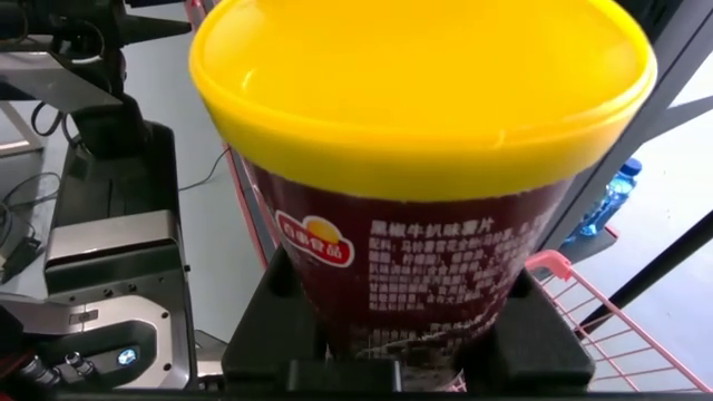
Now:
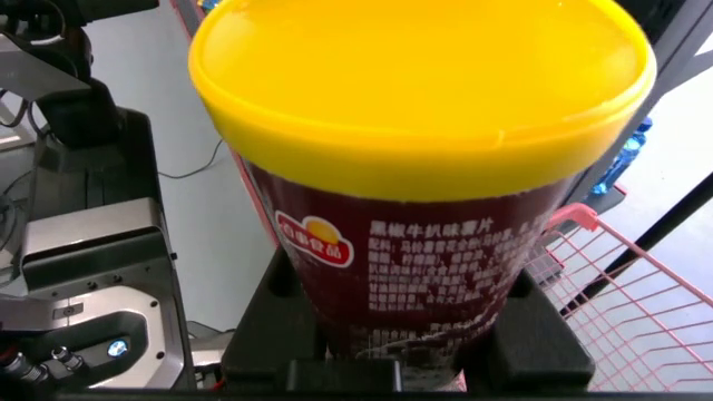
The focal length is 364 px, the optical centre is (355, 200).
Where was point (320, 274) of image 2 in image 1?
on the gripper
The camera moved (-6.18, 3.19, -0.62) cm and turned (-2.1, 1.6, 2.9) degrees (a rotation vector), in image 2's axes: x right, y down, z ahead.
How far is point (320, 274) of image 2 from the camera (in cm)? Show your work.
Same point in image 1: it moves with the camera, so can't triangulate
Estimated depth ≈ 6.2 cm
